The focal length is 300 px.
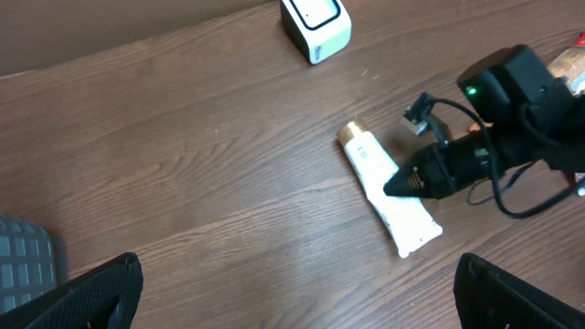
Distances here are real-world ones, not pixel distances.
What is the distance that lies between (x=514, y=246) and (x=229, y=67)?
56.3cm

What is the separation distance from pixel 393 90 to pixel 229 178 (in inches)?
12.96

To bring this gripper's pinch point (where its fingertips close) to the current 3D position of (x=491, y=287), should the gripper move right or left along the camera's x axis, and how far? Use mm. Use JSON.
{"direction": "right", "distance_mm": 51}

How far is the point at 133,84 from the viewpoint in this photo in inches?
21.37

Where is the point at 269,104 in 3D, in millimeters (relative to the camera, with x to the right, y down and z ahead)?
(-44, -108, 529)

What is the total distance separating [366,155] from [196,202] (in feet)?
0.926

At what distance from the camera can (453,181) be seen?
0.359 m

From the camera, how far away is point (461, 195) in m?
0.481

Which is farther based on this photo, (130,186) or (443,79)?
(443,79)

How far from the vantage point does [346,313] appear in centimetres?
43.4

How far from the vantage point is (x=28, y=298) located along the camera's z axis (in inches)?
14.35

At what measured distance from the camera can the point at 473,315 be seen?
0.081 m

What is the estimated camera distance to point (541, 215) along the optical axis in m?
0.470

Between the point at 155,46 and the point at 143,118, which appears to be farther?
the point at 155,46

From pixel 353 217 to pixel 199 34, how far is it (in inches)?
17.59

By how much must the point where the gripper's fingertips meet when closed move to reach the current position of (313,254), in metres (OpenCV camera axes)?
(0.031, 0.103, 0.362)

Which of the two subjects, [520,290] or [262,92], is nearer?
[520,290]

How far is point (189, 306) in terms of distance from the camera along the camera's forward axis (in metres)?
0.438

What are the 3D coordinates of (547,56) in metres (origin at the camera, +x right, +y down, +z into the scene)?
(0.478, -0.205, 0.552)

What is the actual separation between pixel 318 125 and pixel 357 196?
138 mm

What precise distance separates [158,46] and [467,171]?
565 mm

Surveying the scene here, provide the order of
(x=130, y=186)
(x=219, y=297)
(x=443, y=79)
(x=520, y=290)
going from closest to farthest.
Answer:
(x=520, y=290), (x=219, y=297), (x=130, y=186), (x=443, y=79)

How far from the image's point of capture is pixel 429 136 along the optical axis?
510 mm

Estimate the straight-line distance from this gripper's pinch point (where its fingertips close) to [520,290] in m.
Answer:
0.060

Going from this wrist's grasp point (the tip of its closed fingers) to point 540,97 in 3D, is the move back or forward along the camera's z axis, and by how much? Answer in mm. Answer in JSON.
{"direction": "forward", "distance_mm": 187}

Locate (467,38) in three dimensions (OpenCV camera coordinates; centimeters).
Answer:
(33.3, -24.3, 56.4)

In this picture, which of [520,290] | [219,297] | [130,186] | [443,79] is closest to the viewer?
[520,290]
